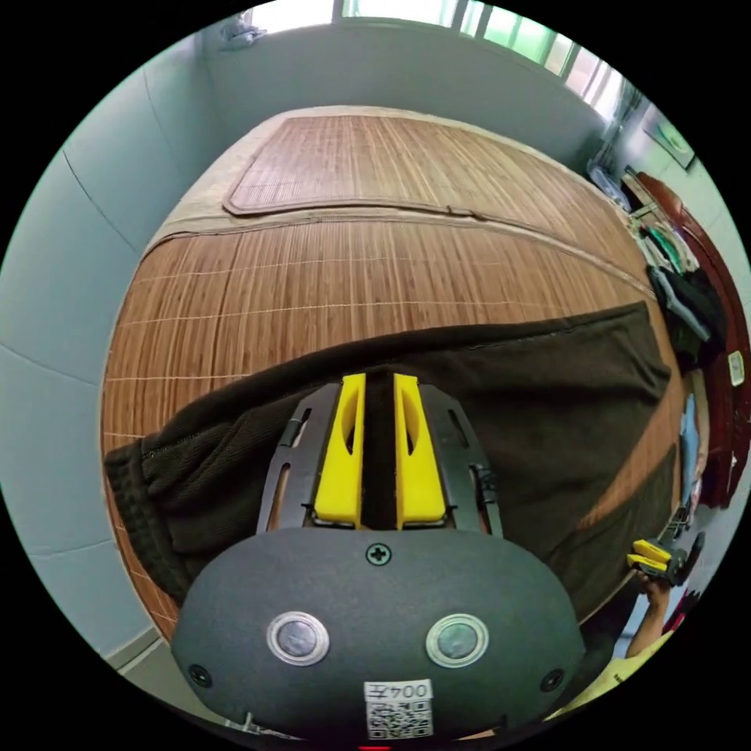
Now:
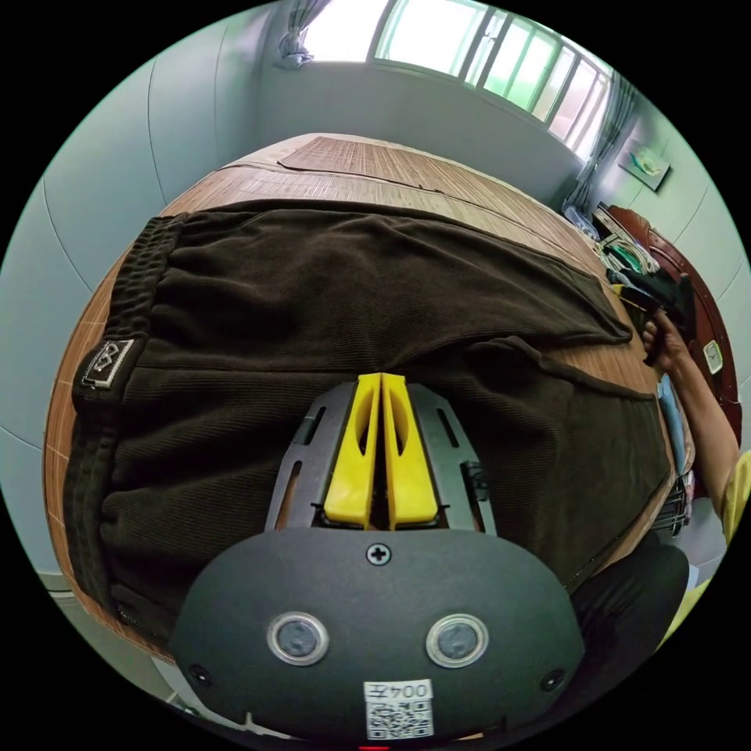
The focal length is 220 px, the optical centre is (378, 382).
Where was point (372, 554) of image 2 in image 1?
on the gripper
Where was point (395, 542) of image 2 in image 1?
on the gripper
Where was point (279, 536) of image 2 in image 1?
on the gripper
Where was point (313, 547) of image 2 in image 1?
on the gripper
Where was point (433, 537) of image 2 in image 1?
on the gripper
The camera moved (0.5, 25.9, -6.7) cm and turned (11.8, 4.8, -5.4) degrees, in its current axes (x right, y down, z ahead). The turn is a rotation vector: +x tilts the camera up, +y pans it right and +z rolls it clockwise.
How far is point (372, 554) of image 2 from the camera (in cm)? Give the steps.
Match in image 1: it moves with the camera, so can't triangulate
Depth: about 4.7 cm
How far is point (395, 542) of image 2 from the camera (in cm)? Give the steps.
Match in image 1: it moves with the camera, so can't triangulate
Depth: about 4.8 cm
